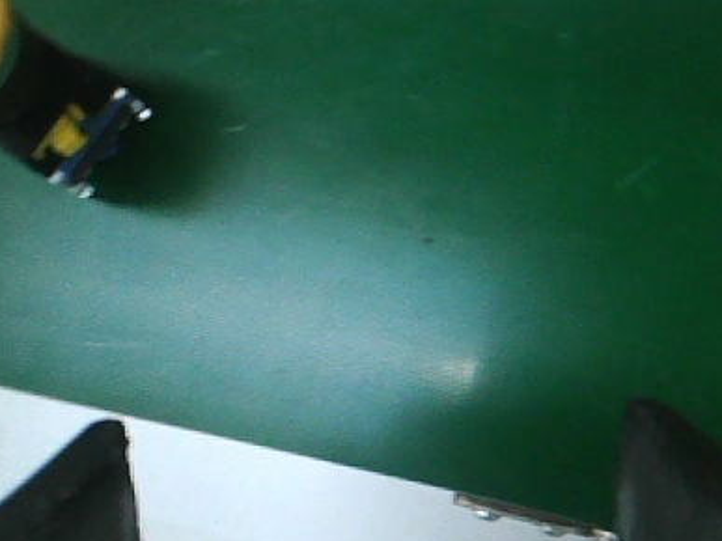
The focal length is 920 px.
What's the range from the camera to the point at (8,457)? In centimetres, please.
About 31.0 centimetres from the camera.
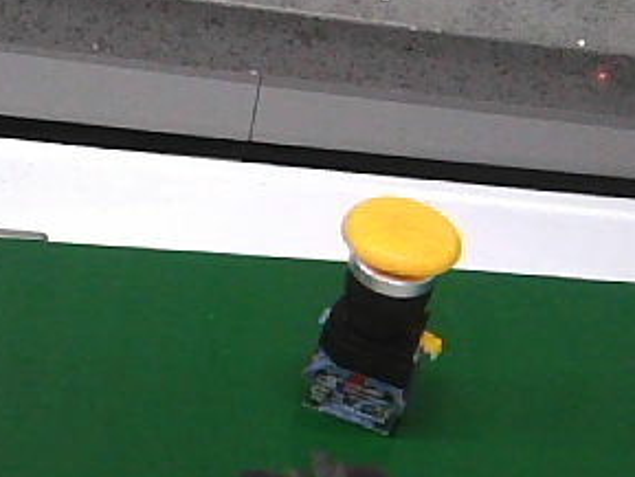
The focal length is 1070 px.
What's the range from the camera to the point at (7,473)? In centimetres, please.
About 32.5 centimetres from the camera.
